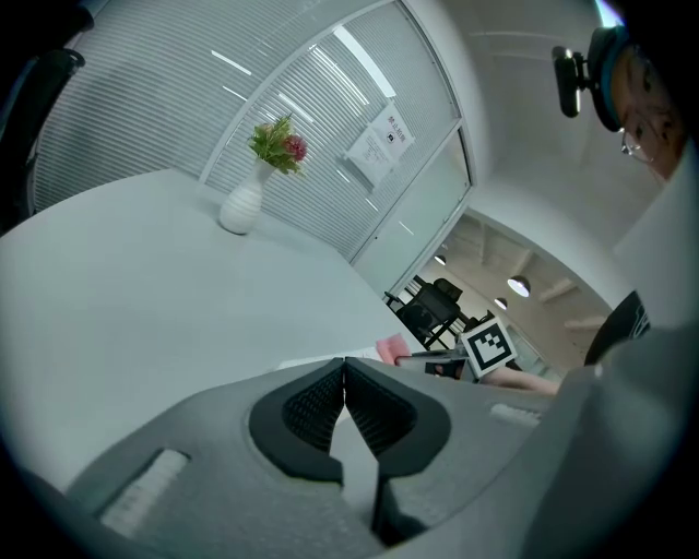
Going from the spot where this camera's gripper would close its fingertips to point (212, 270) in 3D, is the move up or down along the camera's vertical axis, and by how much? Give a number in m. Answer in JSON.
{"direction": "up", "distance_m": 0.064}

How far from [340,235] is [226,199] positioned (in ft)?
2.88

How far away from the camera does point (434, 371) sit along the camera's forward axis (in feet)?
0.74

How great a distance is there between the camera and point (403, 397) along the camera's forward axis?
5.7 centimetres

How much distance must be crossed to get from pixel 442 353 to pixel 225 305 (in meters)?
0.36

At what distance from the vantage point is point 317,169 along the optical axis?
0.83 metres

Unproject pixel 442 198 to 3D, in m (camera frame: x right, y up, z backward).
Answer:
(1.087, 0.915, -1.660)

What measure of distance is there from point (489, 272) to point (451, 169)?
3.76 m

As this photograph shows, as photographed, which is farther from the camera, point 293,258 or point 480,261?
point 480,261

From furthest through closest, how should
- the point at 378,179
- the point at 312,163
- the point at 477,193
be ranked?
the point at 477,193 → the point at 378,179 → the point at 312,163

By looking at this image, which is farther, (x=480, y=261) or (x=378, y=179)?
(x=480, y=261)

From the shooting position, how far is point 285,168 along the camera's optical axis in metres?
0.39

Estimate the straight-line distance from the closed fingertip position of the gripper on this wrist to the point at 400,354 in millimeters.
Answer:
221

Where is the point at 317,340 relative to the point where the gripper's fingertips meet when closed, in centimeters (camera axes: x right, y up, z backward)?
(-6.3, -5.6, -16.1)

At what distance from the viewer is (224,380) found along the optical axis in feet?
0.41

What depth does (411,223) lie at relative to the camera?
1627 mm

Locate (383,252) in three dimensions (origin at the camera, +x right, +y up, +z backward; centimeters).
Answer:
(35.8, 24.9, -167.2)

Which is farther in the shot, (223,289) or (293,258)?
(293,258)

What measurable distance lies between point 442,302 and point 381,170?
1.51 metres

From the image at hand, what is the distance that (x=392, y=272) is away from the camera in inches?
76.33

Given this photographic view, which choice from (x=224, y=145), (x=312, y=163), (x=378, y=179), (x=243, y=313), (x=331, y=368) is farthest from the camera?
(x=378, y=179)

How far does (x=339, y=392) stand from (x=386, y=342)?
234 millimetres

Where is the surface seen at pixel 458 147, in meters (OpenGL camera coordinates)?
(1.192, 1.415, -1.332)

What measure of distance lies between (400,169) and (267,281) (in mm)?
1272

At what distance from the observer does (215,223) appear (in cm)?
36.3

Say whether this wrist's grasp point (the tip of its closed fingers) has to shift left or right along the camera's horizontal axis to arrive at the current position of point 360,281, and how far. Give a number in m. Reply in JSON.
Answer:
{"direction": "right", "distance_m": 0.051}

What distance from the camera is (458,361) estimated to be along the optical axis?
0.20m
